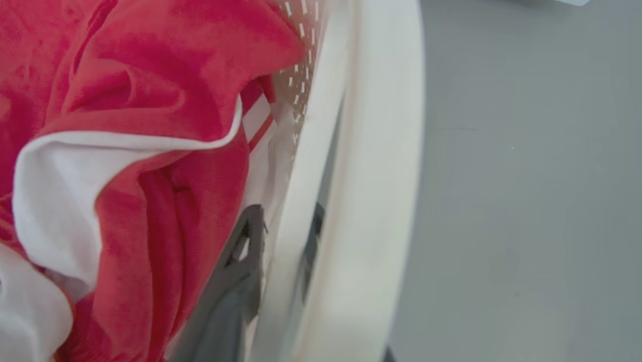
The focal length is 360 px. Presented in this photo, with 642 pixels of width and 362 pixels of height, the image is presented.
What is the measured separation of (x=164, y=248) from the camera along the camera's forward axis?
5.48 inches

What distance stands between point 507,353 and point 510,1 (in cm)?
21.5

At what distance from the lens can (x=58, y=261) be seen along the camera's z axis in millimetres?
130

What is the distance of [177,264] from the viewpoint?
5.49 inches

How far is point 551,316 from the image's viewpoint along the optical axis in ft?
0.734

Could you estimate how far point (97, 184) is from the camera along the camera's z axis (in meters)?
0.122

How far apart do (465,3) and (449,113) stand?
0.074 meters

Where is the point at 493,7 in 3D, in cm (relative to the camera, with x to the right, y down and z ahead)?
(11.2, -11.2, 23.4)

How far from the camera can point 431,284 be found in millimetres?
224

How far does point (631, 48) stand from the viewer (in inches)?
9.49

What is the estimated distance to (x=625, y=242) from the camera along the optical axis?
22.9cm

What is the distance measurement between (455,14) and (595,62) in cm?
9.2

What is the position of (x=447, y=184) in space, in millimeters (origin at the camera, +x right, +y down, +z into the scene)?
(77, 2, 228)

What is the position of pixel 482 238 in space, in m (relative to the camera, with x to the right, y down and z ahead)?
(0.095, 0.034, 0.227)

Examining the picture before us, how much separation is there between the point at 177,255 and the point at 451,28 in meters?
0.216

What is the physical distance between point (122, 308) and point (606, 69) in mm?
303

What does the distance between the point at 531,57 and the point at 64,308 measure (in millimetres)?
292

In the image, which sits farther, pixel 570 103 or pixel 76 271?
pixel 570 103

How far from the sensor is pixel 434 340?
0.221 m

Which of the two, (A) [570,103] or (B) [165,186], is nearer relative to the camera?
(B) [165,186]
